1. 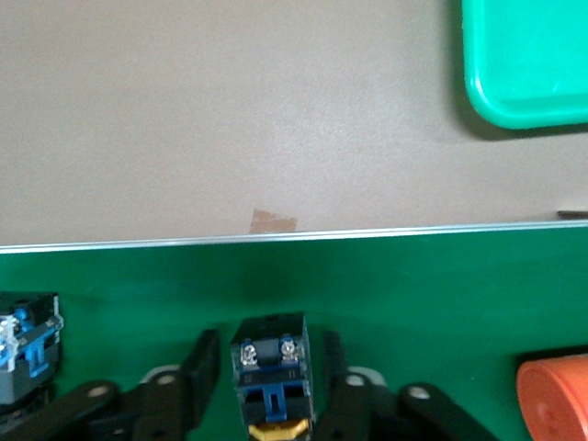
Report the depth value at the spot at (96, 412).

Roughly 10.0 centimetres.

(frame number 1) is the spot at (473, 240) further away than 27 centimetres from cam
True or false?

False.

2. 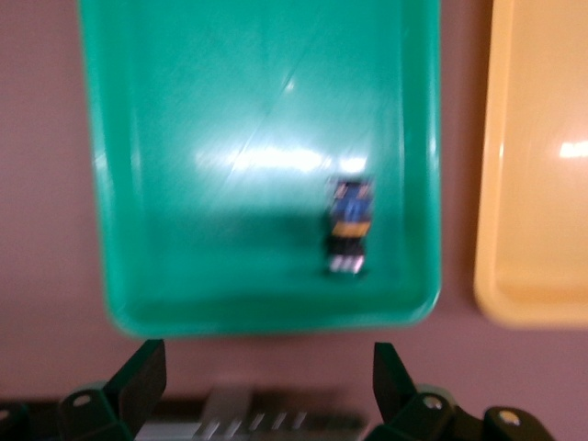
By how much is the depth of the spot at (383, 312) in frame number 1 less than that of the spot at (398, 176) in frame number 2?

12.0 centimetres.

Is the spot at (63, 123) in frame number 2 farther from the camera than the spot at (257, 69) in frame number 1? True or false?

True.

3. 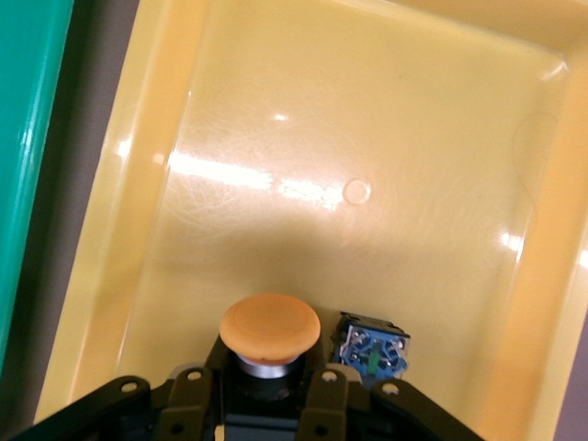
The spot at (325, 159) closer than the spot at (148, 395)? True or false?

False.

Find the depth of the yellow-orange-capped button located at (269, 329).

Roughly 12.9 centimetres.

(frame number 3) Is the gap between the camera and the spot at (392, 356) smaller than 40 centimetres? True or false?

True.

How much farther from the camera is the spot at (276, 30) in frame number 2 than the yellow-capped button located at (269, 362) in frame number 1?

14.0 centimetres.

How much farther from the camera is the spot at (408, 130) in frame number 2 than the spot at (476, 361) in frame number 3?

6.2 centimetres.

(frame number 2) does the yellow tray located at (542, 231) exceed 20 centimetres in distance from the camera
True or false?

True.

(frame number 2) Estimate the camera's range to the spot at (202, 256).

Roughly 28.6 centimetres.

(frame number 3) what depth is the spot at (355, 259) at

Roughly 20.8 centimetres.

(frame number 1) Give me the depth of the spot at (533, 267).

Roughly 16.4 centimetres.

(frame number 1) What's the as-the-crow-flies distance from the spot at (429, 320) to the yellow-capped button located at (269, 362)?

Roughly 8.0 centimetres.

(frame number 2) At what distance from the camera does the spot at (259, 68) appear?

Roughly 27.3 centimetres.

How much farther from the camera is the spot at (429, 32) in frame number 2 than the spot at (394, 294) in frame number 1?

8.8 centimetres.

